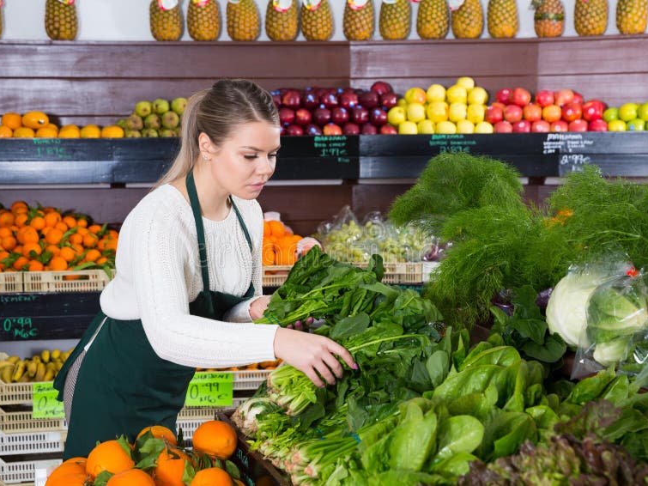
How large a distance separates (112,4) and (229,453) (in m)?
3.38

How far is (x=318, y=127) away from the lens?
402 cm

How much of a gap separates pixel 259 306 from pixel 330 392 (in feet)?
2.05

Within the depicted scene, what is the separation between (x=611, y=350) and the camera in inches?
47.6

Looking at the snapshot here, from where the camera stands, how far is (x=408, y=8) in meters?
4.21

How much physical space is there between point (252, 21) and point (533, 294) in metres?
3.09

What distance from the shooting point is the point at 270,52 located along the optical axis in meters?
4.17

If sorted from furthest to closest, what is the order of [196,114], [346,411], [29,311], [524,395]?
[29,311] → [196,114] → [346,411] → [524,395]

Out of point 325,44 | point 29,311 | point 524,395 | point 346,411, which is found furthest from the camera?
point 325,44

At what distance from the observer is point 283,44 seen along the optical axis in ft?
13.5

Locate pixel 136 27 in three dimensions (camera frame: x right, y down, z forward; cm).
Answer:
(-112, -128, 412)

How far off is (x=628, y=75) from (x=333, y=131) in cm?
197

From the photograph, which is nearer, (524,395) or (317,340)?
(524,395)

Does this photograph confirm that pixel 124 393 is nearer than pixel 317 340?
No

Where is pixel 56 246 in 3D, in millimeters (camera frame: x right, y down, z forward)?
(-1350, 19, 3494)

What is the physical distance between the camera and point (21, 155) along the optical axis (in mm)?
3443

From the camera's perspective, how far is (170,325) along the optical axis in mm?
1581

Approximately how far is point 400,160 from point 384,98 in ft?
1.83

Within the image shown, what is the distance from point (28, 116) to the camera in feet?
12.7

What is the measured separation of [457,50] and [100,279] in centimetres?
254

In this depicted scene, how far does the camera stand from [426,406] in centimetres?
104

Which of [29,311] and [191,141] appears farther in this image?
[29,311]

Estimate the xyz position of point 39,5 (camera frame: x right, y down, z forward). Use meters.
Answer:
(-1.63, -1.36, 3.98)
